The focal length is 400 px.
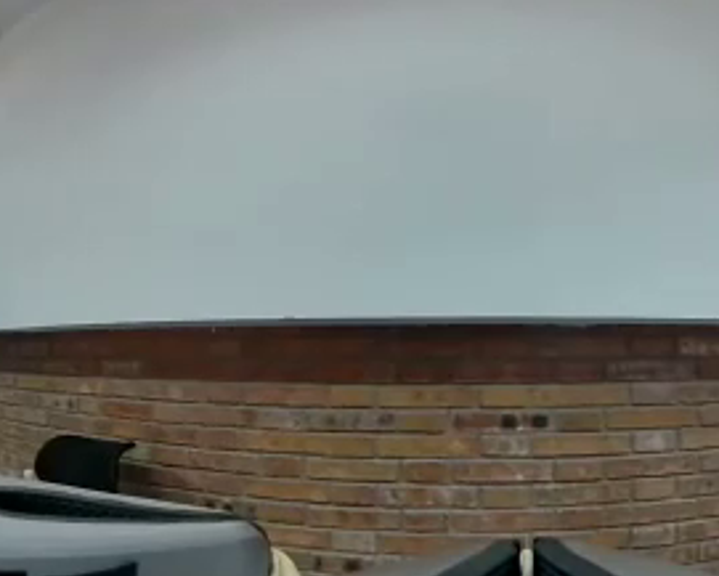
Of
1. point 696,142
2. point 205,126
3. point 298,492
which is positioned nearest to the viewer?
point 696,142

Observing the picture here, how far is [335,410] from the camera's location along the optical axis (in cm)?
99.8

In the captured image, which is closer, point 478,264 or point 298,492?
point 478,264

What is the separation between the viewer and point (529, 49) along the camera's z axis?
91.0 cm

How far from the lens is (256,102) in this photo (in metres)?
1.13

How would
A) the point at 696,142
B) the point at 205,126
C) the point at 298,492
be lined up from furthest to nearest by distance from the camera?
the point at 205,126 > the point at 298,492 > the point at 696,142

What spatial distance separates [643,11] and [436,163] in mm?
768

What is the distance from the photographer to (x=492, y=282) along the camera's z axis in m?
0.80

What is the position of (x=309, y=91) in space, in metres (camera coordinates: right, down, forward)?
(-0.153, -0.507, 1.075)

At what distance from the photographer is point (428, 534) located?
0.85 m

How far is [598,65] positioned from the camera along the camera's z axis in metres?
0.84

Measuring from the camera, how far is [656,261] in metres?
0.69

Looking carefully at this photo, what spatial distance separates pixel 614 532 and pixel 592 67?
3.856 ft

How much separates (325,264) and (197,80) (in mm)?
771

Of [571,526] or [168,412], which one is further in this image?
[168,412]

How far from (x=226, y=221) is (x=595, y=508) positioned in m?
1.13

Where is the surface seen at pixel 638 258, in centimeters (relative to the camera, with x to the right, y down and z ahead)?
(57.1, -8.0, 70.7)

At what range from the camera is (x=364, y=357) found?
999 millimetres

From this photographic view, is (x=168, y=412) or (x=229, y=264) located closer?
(x=229, y=264)

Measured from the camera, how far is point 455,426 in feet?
2.92

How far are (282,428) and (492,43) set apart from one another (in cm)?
111.3

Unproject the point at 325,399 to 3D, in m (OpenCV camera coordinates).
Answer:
(-0.093, 0.270, 1.013)

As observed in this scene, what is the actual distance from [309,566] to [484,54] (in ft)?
4.51
